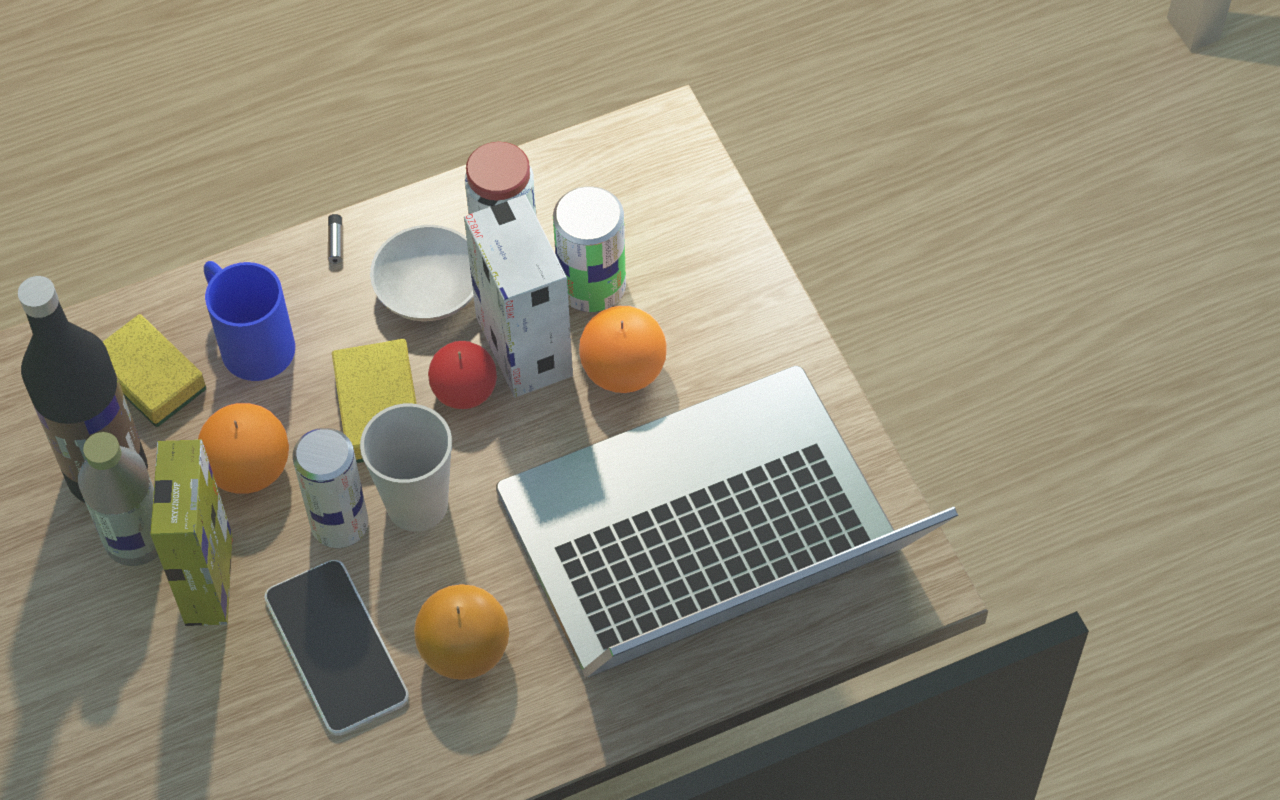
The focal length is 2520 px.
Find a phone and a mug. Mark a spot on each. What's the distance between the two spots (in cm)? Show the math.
Phone: at (336, 647), depth ~ 223.0 cm
Mug: at (249, 319), depth ~ 241.3 cm
Offset in the image plane ~ 31.4 cm
Depth offset = 241.3 - 223.0 = 18.3 cm
Straight-line distance = sqrt(offset in the image plane**2 + depth offset**2) = sqrt(31.4**2 + 18.3**2) = 36.3 cm
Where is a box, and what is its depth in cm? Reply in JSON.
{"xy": [192, 532], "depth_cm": 210.2}
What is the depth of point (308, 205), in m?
3.30
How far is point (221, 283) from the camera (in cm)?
234.2
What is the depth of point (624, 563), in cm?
226.4
